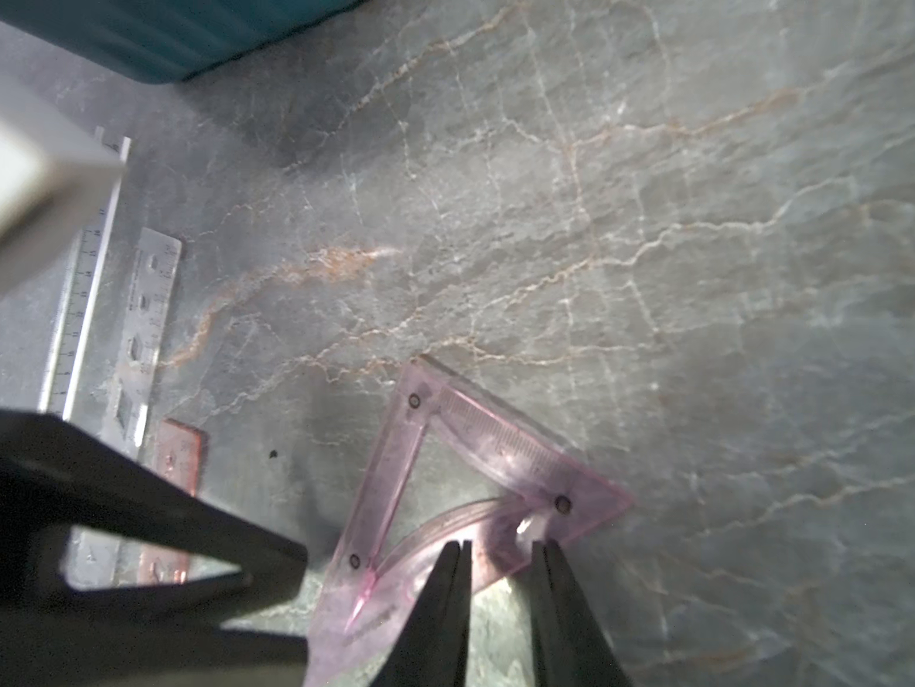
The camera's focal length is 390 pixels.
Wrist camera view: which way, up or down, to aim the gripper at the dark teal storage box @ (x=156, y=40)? up
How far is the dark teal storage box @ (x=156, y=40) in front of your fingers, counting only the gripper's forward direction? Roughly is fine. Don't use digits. eleven centimetres
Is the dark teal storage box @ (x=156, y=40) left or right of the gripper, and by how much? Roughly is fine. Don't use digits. left by twelve centimetres
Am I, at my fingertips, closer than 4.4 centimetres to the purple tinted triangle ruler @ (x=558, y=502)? yes
